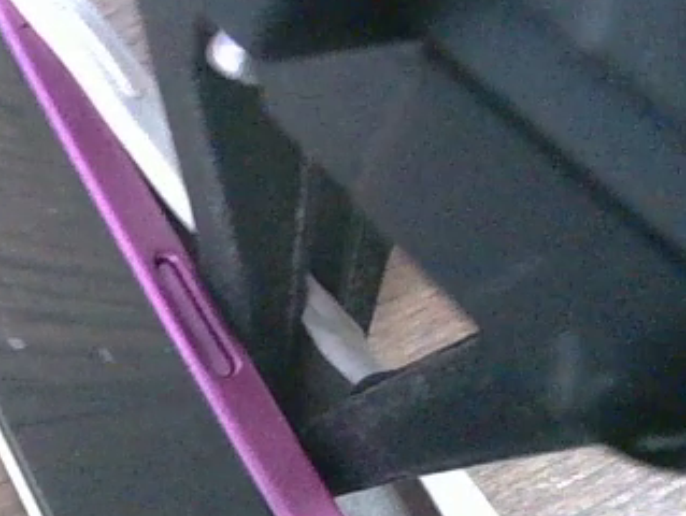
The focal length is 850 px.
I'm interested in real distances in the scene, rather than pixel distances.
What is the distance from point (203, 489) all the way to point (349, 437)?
0.86 inches

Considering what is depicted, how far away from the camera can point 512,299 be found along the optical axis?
0.035m

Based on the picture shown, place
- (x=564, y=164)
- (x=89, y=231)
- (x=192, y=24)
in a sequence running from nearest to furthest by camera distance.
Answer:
1. (x=564, y=164)
2. (x=192, y=24)
3. (x=89, y=231)

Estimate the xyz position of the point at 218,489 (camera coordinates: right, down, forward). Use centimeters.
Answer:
(-1.5, 2.7, 9.7)

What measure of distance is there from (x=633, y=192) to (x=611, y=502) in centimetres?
13.4

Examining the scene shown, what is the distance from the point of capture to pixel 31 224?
0.116 meters

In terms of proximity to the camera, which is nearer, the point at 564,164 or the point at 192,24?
the point at 564,164

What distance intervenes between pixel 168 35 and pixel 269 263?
2.9cm

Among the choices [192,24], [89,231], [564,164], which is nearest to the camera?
[564,164]

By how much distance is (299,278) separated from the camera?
100mm

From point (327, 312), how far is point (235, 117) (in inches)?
1.23

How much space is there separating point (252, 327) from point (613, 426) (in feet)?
0.227

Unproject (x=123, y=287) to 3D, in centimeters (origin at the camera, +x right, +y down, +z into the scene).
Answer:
(-2.7, 0.4, 10.1)

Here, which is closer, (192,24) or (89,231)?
(192,24)

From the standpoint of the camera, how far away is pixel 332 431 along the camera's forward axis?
93mm

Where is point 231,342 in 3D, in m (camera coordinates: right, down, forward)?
(-0.013, 0.010, 0.099)

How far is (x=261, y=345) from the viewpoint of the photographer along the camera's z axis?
10.2 cm

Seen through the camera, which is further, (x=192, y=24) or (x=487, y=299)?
(x=192, y=24)

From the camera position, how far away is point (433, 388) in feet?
0.234

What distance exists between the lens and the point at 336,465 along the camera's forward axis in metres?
0.094

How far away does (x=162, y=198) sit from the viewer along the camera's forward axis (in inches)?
4.22

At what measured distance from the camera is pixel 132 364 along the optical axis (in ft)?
0.342
